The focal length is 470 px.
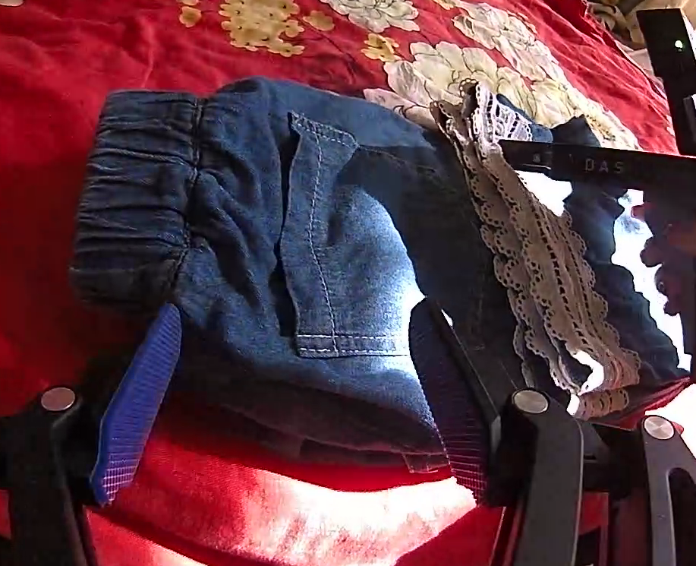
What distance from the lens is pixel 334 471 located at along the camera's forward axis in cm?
16.4

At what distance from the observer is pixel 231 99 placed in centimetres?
14.6

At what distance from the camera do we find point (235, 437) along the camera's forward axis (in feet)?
0.51

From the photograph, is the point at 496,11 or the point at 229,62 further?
the point at 496,11

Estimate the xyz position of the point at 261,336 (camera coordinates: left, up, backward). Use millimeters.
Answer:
(25, -16, -133)

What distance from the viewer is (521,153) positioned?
0.825 ft

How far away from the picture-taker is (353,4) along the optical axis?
1.125 feet

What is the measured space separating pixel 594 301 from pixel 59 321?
256 millimetres

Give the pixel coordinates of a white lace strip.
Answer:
(543, 257)

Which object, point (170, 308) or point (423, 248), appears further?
point (423, 248)

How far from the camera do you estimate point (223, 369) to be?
0.438ft

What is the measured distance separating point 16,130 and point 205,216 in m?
0.12

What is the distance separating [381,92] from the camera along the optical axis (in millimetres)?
281

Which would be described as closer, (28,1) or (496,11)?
(28,1)

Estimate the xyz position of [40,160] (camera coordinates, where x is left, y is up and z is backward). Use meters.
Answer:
(0.134, 0.049, -0.167)

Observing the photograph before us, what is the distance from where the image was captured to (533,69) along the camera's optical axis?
1.328 ft

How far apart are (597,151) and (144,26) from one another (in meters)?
0.28

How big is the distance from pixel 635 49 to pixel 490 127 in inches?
63.68
